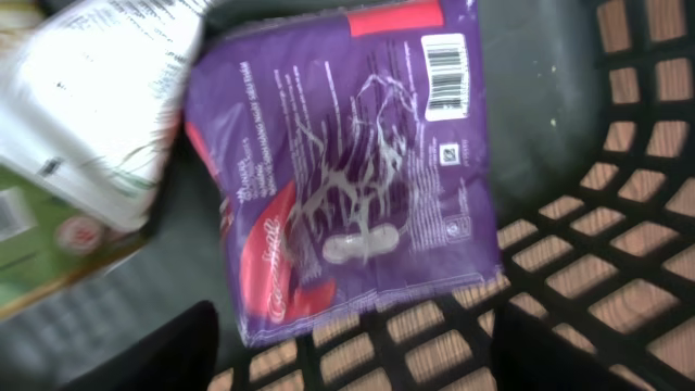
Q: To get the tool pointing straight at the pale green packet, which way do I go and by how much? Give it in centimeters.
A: left by 10.6cm, up by 0.1cm
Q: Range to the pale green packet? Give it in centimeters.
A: 12.7cm
